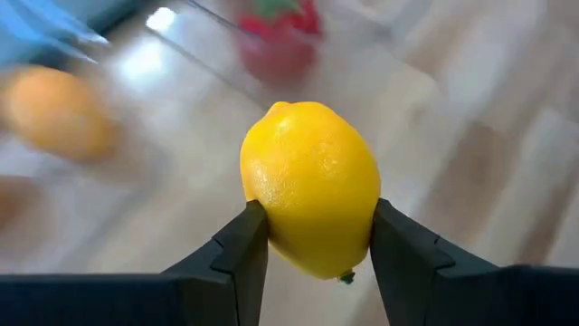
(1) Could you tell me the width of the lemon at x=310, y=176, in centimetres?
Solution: 5.9 cm
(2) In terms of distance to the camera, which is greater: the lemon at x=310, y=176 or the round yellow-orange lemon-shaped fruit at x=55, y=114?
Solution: The round yellow-orange lemon-shaped fruit
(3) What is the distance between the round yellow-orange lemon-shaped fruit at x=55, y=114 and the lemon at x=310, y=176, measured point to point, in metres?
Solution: 0.193 m
